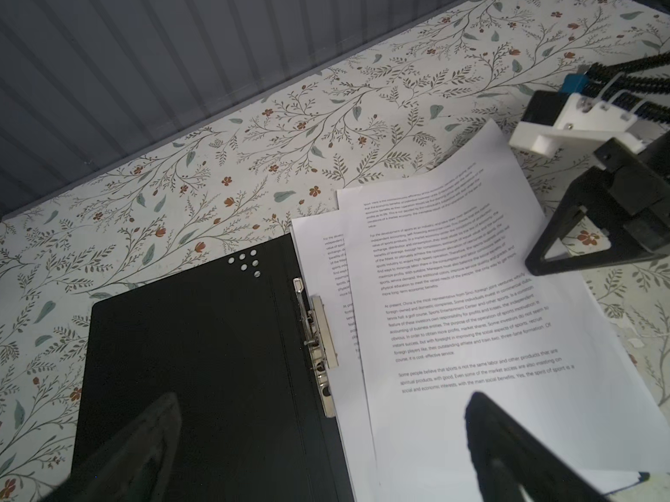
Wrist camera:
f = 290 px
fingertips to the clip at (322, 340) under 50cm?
yes
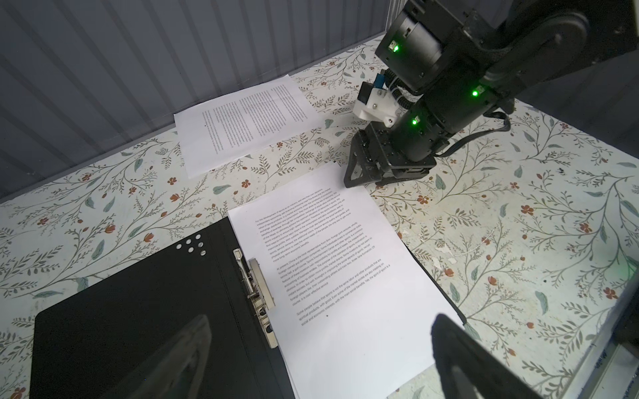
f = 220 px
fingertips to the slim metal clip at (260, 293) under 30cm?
yes
